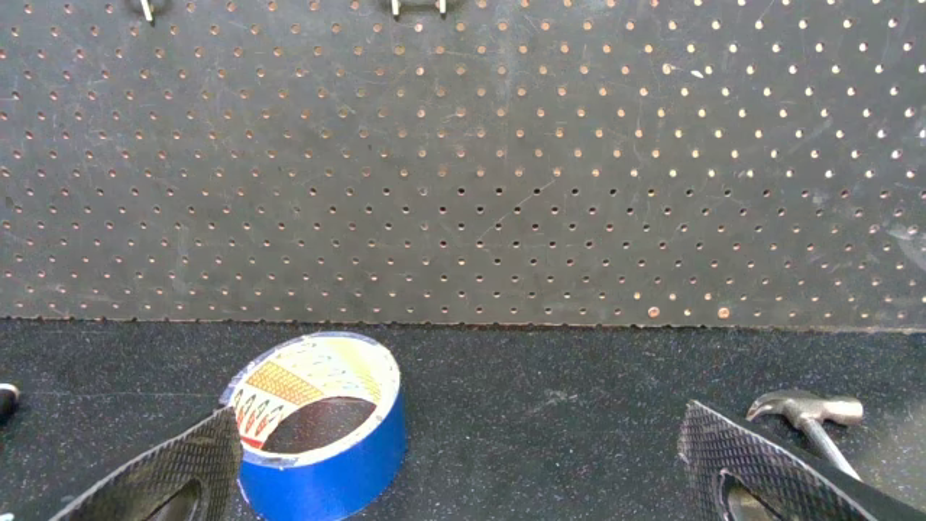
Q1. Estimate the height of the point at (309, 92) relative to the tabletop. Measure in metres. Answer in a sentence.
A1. The point at (309, 92) is 0.166 m above the tabletop.

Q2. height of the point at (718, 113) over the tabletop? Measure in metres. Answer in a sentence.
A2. Measured up from the tabletop, the point at (718, 113) is at 0.152 m.

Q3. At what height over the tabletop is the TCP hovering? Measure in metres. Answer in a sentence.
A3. The fingertips are 0.150 m off the tabletop.

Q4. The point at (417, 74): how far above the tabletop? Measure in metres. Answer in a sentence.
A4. The point at (417, 74) is 0.176 m above the tabletop.

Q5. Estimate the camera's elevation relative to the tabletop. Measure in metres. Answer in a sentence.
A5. The lens's height over the tabletop is 0.228 m.

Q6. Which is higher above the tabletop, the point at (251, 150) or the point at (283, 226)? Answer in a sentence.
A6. Of the point at (251, 150) and the point at (283, 226), the point at (251, 150) is higher.

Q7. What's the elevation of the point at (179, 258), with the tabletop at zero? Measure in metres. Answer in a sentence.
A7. Relative to the tabletop, the height of the point at (179, 258) is 0.052 m.

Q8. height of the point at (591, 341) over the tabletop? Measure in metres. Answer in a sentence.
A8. Measured up from the tabletop, the point at (591, 341) is at 0.000 m.

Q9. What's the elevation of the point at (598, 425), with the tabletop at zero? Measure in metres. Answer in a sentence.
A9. Measured up from the tabletop, the point at (598, 425) is at 0.000 m.

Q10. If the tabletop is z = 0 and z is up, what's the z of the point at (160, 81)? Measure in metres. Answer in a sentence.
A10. Relative to the tabletop, the height of the point at (160, 81) is 0.174 m.

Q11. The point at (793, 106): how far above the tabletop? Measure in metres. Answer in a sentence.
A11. Measured up from the tabletop, the point at (793, 106) is at 0.156 m.

